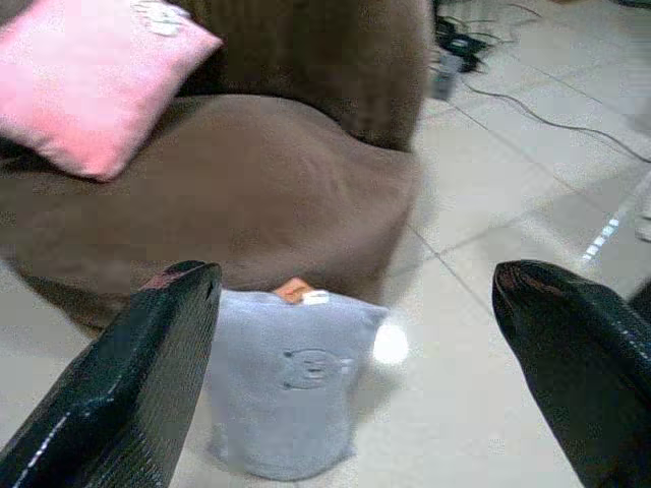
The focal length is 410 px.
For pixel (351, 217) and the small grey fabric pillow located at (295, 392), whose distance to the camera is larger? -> pixel (351, 217)
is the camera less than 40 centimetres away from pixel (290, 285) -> nope
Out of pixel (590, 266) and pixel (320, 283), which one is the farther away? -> pixel (590, 266)
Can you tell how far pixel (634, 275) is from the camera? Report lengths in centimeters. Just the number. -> 101.9
